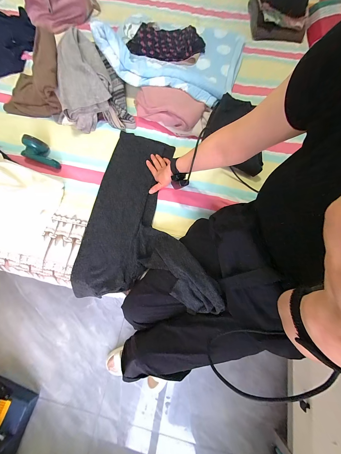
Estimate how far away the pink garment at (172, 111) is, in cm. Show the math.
Opposite edges: (137, 92), (205, 125)
Physical span ≈ 28.3 cm
Apparent span = √((205 − 137)² + (125 − 92)²) = 76 px
Focal length ≈ 180 px
Distance = focal length × physical span ÷ apparent span = 180 × 28.3 ÷ 76 = 67.0 cm
